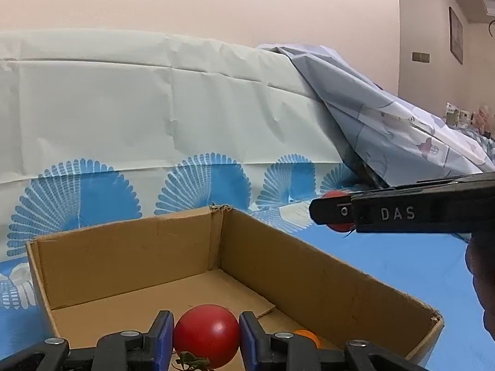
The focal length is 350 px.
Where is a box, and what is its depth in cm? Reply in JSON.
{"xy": [315, 269], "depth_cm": 38.3}
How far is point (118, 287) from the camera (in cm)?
45.2
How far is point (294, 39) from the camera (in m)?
1.084
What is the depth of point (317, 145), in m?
1.006
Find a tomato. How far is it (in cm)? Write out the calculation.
Location: (207, 334)
Edge pixels: (198, 370), (215, 304)
Apparent span = √((215 − 198)² + (370 − 304)²) = 68 px
Real span ≈ 3.0 cm
Distance from the camera = focal length × real span ÷ apparent span = 350 × 3.0 ÷ 68 = 15.4 cm
